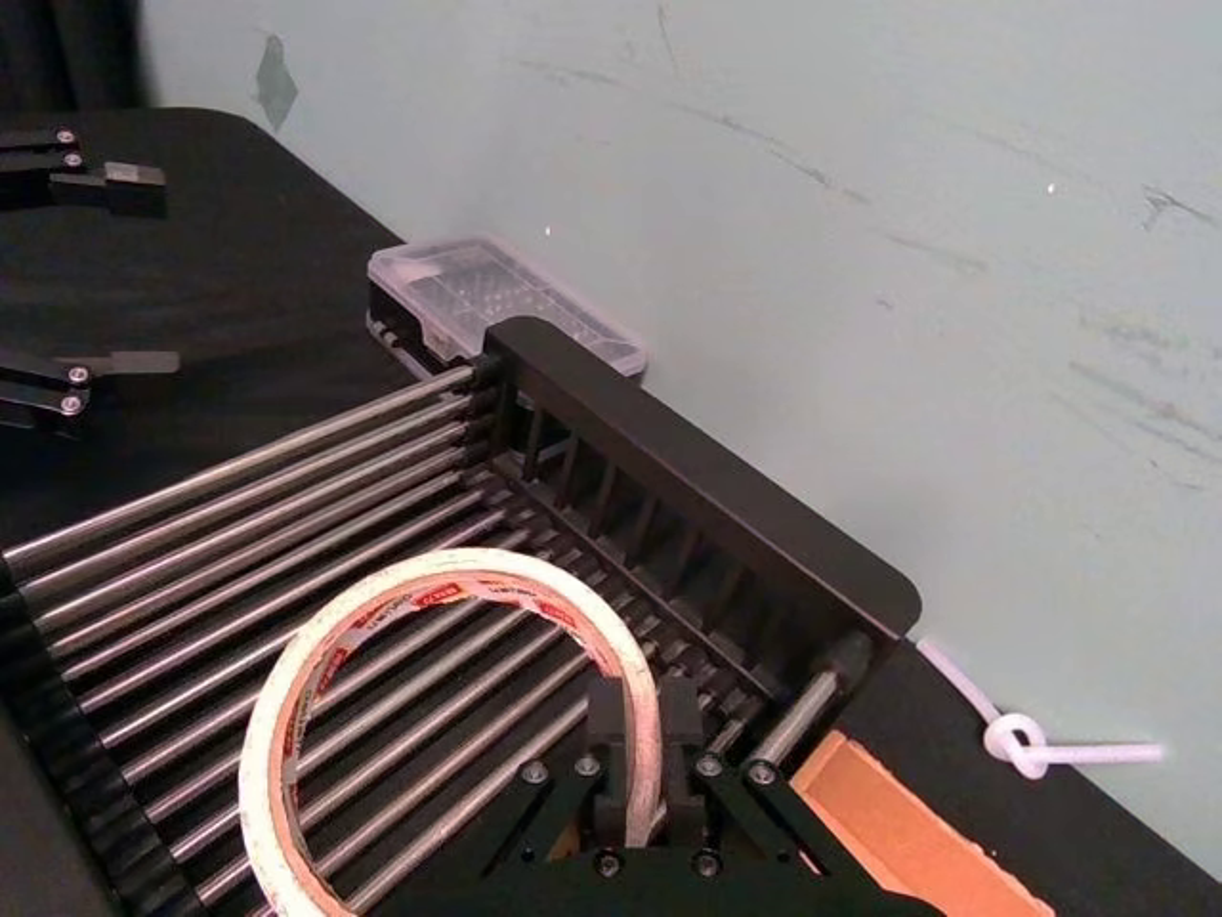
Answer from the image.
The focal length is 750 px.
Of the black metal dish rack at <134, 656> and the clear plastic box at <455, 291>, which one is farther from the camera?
the clear plastic box

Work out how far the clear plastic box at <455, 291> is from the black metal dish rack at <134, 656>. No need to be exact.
10 inches

